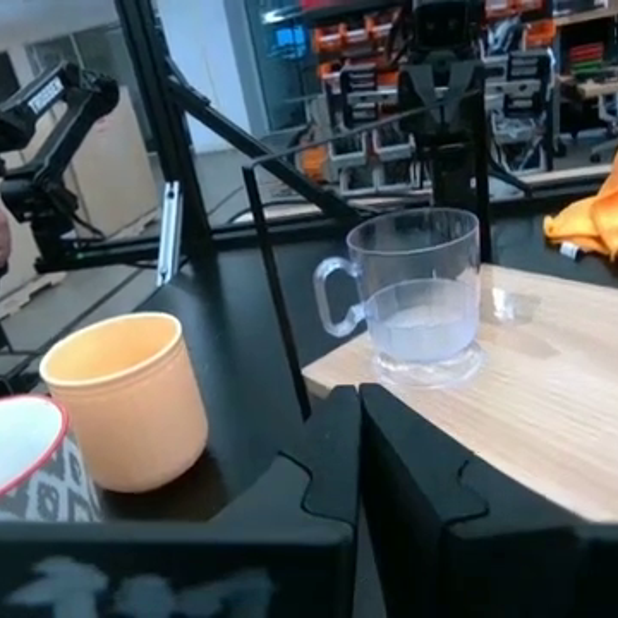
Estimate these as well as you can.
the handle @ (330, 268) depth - 0.293 m
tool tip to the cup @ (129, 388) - 0.230 m
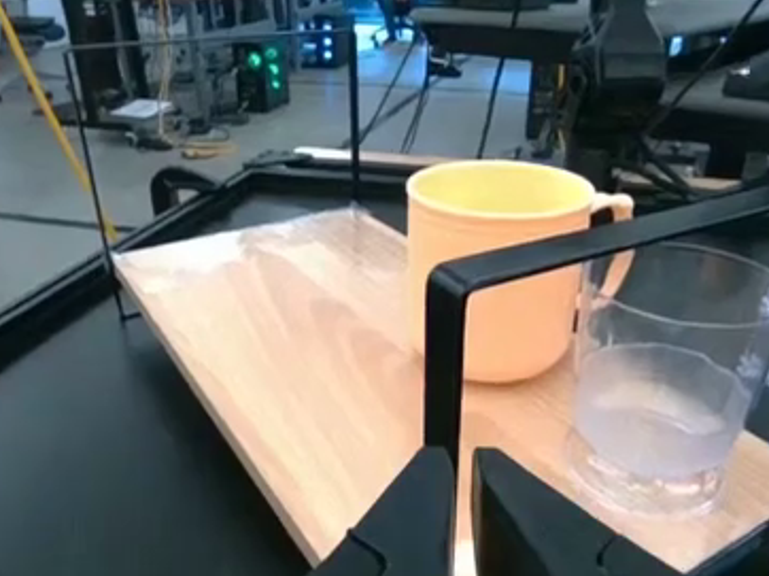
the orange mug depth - 0.323 m
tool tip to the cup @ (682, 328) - 0.150 m
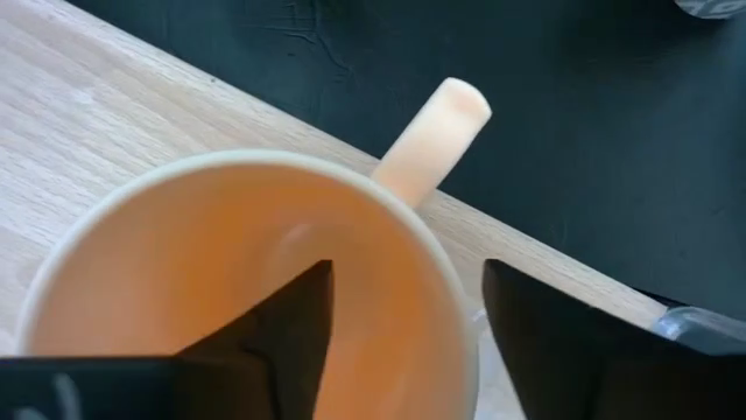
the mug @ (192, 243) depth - 0.112 m
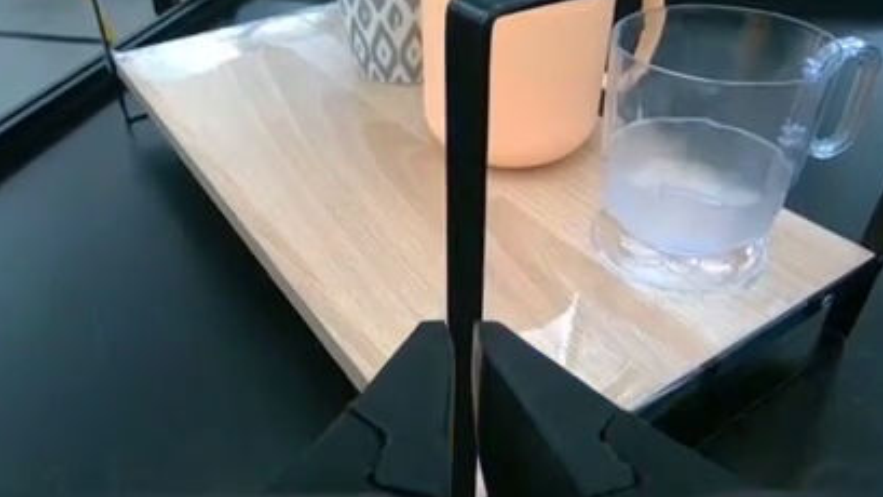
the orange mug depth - 0.290 m
